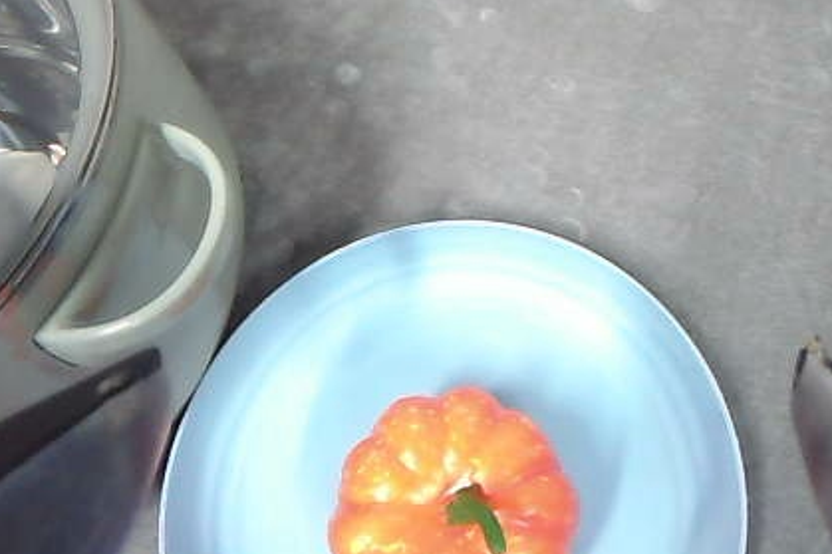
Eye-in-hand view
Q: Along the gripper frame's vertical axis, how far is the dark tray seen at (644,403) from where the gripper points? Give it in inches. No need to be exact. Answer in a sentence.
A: I can't find the dark tray in this picture.
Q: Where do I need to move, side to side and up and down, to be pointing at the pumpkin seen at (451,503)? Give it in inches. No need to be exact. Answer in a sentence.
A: In the wrist camera view, aligning the jaws with the pumpkin seen at (451,503) takes a move of 0 inches left and 4 inches down.
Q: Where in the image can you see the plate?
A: (628,362)
